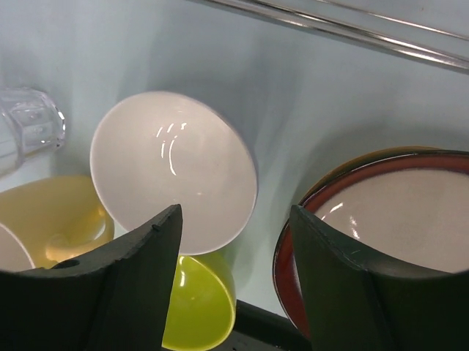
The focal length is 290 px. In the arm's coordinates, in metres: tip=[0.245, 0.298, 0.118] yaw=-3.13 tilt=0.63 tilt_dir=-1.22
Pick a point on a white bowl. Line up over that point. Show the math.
White bowl: at (171, 169)
Where the gripper would land: (261, 159)
Error right in the picture ≈ -0.081 m
Error up in the picture ≈ -0.012 m
Picture right, in the arm's axes = (cos(yaw), sin(yaw)) = (cos(-3.13), sin(-3.13)) = (-1.000, -0.012)
Picture up, in the arm's axes = (-sin(yaw), cos(yaw)) = (0.012, -1.000)
Move = error right × picture right + error up × picture up = -0.081 × (-1.000, -0.012) + (-0.012) × (0.012, -1.000) = (0.081, 0.013) m
Goal = tip + move = (0.245, 0.298) + (0.081, 0.013) = (0.326, 0.311) m
Distance to move = √(0.081² + 0.013²) = 0.082 m
Lined up already (within 0.02 m)? 0.082 ≥ 0.02, so no
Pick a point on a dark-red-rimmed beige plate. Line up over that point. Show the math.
Dark-red-rimmed beige plate: at (389, 212)
Where the gripper would land: (261, 159)
Error right in the picture ≈ 0.102 m
Error up in the picture ≈ -0.035 m
Picture right, in the arm's axes = (cos(yaw), sin(yaw)) = (cos(-3.13), sin(-3.13)) = (-1.000, -0.012)
Picture up, in the arm's axes = (-sin(yaw), cos(yaw)) = (0.012, -1.000)
Move = error right × picture right + error up × picture up = 0.102 × (-1.000, -0.012) + (-0.035) × (0.012, -1.000) = (-0.102, 0.034) m
Goal = tip + move = (0.245, 0.298) + (-0.102, 0.034) = (0.143, 0.332) m
Distance to move = √((-0.102)² + 0.034²) = 0.108 m
Lined up already (within 0.02 m)? 0.108 ≥ 0.02, so no
